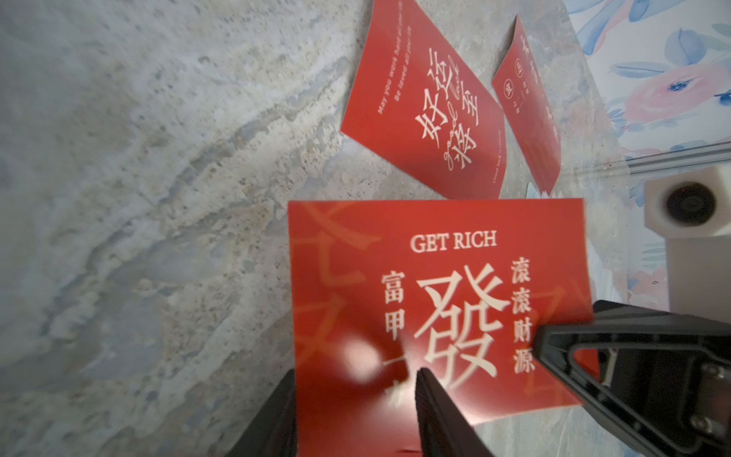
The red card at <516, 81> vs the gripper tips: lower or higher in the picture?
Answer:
The red card at <516, 81> is higher in the picture.
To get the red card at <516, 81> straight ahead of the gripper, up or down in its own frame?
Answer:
You'd move up.
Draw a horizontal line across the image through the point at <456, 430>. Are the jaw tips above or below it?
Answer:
In the image, the jaw tips are above the point at <456, 430>.
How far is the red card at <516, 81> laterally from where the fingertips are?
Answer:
Just about 5.2 in to the right.
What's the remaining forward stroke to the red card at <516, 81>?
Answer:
About 7.3 in along the axis.
